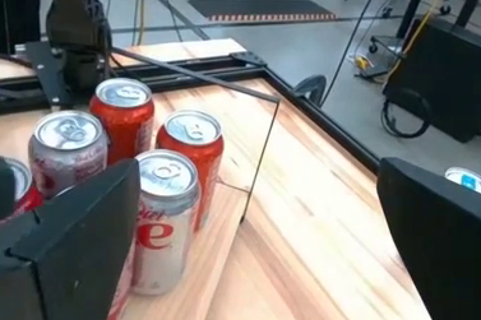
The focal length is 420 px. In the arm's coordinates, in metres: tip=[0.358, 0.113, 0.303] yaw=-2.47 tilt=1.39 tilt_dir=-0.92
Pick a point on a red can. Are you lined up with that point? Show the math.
Red can: at (190, 133)
Where the gripper would land if lowered straight down: below the image
Gap right in the image ≈ -0.020 m
Gap up in the image ≈ 0.228 m
Image right, in the arm's axes = (cos(yaw), sin(yaw)) = (cos(-2.47), sin(-2.47)) = (-0.783, -0.622)
Image up, in the arm's axes = (-sin(yaw), cos(yaw)) = (0.622, -0.783)
Move = gap right * image right + gap up * image up = -0.020 * (-0.783, -0.622) + 0.228 * (0.622, -0.783) = (0.157, -0.166) m
Target = tip + move = (0.358, 0.113) + (0.157, -0.166) = (0.515, -0.053) m
Length of the move = sqrt(0.157^2 + (-0.166)^2) = 0.228 m
Lined up (within 0.02 m)? 0.228 >= 0.02, so no
